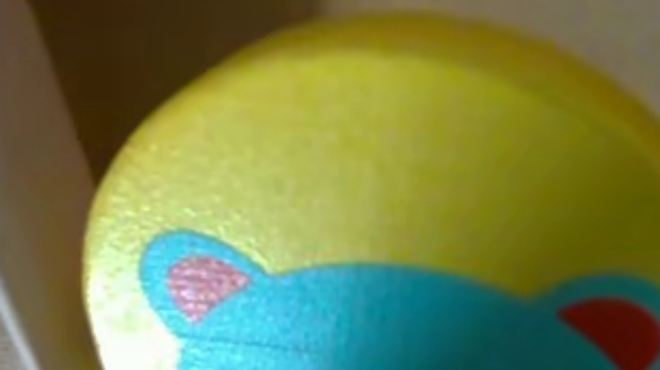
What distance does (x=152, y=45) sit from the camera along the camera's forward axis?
0.164 metres

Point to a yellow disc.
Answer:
[420,294]

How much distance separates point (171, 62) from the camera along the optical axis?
16.4cm

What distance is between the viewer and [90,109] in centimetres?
17.9

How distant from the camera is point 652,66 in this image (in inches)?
4.84

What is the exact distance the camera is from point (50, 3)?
0.556 ft
